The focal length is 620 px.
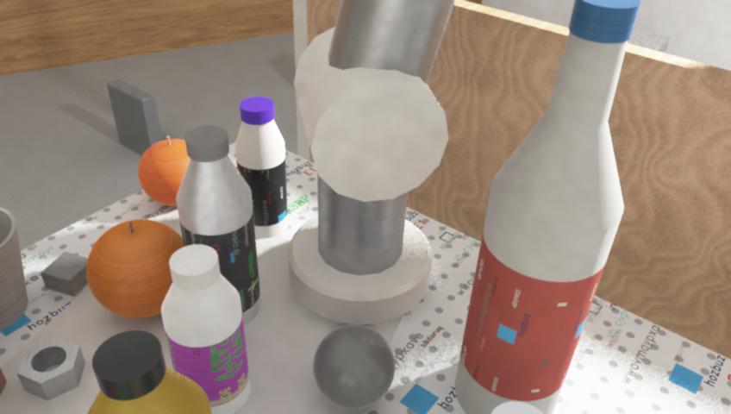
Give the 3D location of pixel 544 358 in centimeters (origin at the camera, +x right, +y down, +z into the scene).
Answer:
(11.4, 9.7, 40.0)

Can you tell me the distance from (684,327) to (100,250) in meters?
0.581

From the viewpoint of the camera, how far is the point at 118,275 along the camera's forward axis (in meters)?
0.479

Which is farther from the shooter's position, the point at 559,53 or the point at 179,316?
the point at 559,53

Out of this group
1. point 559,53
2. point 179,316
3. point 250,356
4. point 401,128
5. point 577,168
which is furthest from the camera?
point 559,53

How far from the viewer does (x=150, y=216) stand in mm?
640

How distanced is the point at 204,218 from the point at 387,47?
0.177m

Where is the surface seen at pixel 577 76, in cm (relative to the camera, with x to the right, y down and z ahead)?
(10.7, -6.6, 31.3)

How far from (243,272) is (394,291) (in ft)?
0.406

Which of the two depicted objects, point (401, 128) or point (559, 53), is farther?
point (559, 53)

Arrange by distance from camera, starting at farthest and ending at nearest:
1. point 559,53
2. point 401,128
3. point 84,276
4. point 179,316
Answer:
point 559,53, point 84,276, point 401,128, point 179,316

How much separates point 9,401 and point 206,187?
0.214 metres

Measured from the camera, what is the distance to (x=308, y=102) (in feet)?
1.474

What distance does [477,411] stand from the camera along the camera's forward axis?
0.450 metres

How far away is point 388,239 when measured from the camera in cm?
51.5

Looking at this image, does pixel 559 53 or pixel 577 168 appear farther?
pixel 559 53

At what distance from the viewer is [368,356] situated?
1.414 feet

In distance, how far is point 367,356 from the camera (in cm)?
43.1

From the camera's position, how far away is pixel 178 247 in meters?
0.507

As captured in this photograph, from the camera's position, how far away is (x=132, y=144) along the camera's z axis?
2365 mm

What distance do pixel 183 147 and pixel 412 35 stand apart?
0.312 m

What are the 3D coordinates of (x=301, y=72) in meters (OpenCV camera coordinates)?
(-0.050, -0.105, 0.484)

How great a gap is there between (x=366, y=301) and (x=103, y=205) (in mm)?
1823
